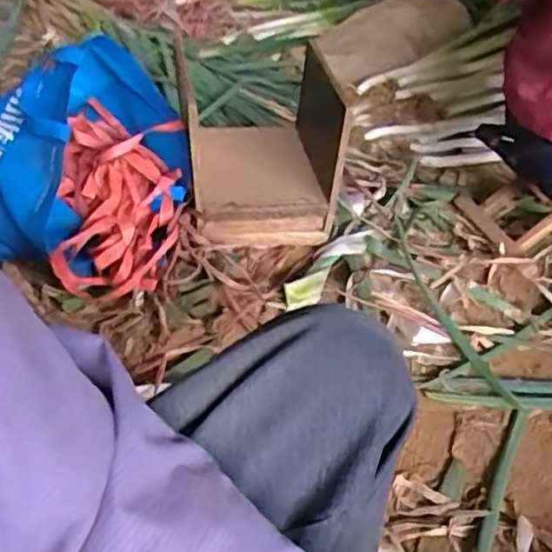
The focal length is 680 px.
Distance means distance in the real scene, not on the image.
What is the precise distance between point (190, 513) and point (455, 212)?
1119mm

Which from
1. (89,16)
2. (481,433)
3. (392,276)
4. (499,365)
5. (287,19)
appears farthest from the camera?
(287,19)

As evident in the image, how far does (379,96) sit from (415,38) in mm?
236

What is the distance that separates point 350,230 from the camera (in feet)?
3.989

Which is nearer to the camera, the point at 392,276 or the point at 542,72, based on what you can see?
the point at 542,72

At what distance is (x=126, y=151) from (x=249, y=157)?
243mm

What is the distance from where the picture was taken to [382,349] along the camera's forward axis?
0.397 metres

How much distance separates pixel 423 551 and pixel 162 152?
0.739 m

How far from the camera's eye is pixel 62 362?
293 mm

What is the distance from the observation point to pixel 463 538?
0.783m

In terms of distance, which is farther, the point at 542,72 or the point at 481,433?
the point at 542,72

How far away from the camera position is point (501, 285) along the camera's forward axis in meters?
1.176

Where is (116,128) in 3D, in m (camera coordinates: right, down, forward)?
(-0.289, -0.266, 1.261)

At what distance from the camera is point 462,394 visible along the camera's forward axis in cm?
96.1

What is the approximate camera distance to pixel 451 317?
1.067 meters

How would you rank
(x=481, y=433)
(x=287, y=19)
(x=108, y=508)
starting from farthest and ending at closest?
1. (x=287, y=19)
2. (x=481, y=433)
3. (x=108, y=508)

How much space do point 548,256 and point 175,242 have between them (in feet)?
2.195

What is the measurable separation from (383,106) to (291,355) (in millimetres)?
1241

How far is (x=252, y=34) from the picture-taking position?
186.4 cm

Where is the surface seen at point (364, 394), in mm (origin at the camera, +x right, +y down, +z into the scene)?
(51, 67, 381)

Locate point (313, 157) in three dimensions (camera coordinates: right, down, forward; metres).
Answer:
(0.070, -0.218, 1.266)

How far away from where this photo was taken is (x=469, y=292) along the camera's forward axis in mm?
1132

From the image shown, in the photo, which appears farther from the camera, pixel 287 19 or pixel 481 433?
pixel 287 19
